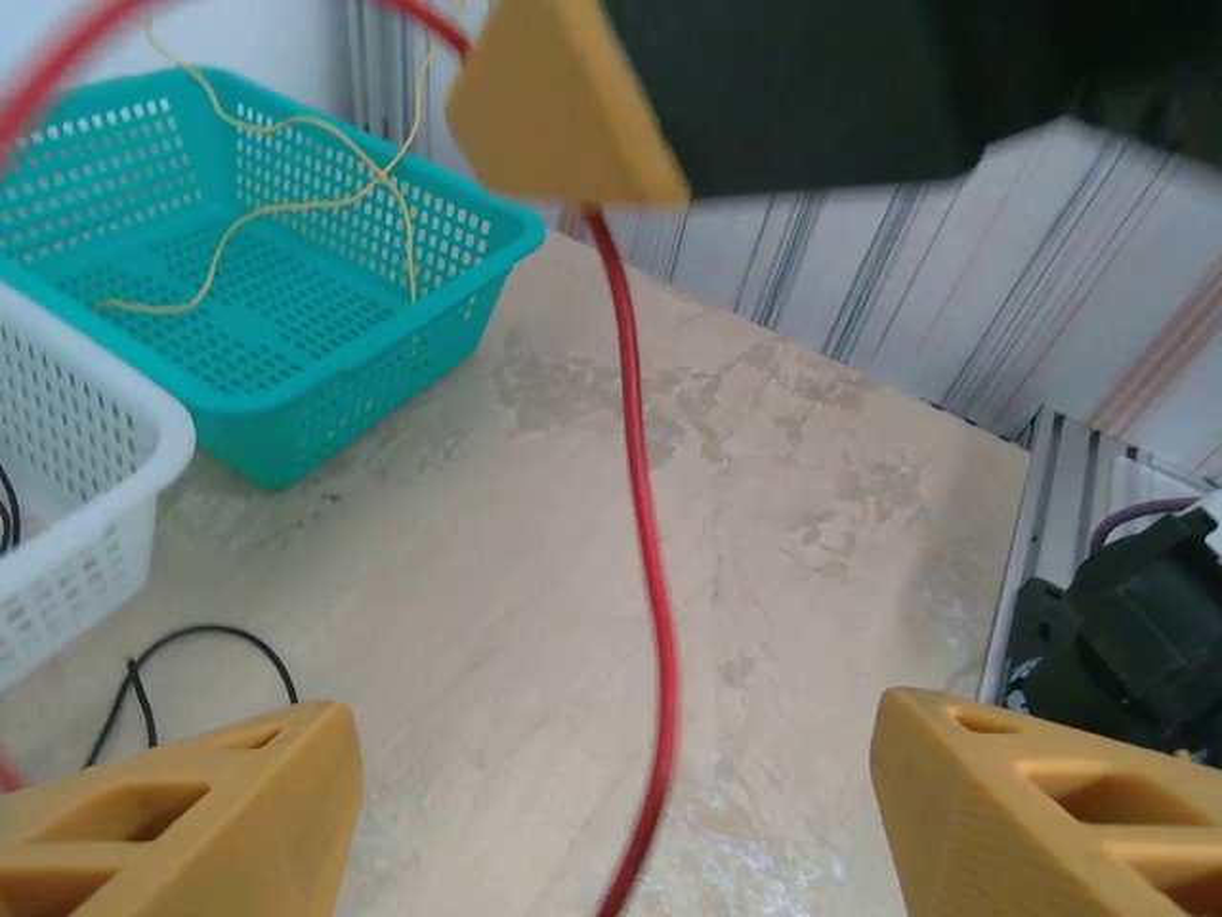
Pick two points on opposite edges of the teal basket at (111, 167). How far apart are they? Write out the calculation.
Physical size ≈ 32.7 cm
Opposite edges: (41, 127), (439, 376)
Size in pixels = √((439 - 41)² + (376 - 127)²) = 469 px
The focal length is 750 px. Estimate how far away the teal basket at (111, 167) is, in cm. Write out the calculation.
Distance from the camera = focal length × physical size / size in pixels = 750 × 32.7 / 469 = 52.3 cm
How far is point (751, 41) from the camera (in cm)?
8.2
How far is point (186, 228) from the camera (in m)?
0.601
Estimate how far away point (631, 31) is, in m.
0.084
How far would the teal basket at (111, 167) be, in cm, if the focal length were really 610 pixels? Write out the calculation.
Distance from the camera = focal length × physical size / size in pixels = 610 × 32.7 / 469 = 42.5 cm
